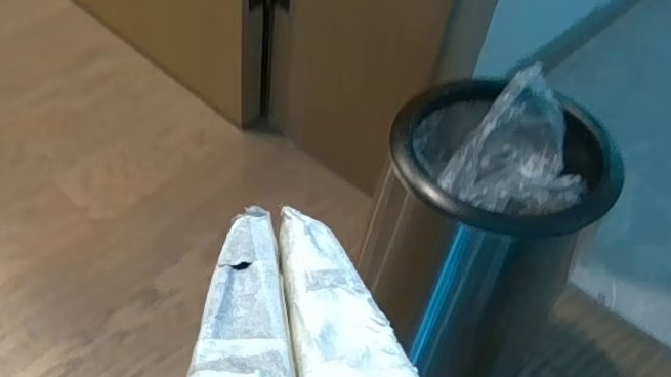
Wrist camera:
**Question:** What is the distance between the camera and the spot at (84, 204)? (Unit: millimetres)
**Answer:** 988 mm

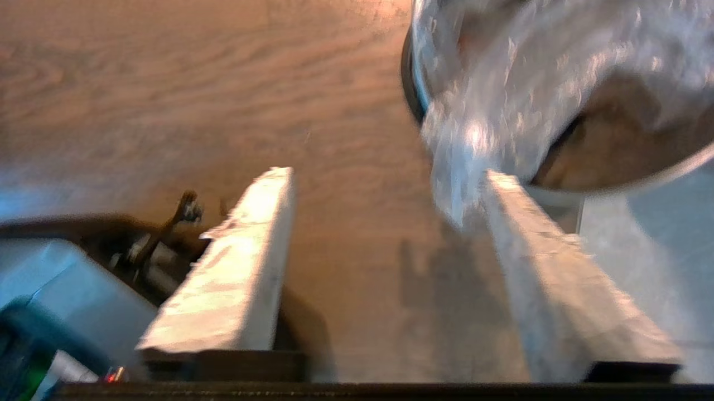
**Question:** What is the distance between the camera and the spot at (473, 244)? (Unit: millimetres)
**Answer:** 545 mm

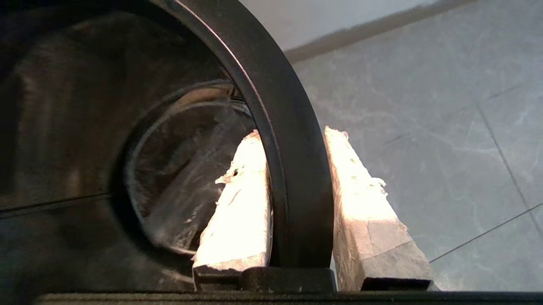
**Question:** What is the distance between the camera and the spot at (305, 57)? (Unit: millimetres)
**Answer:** 720 mm

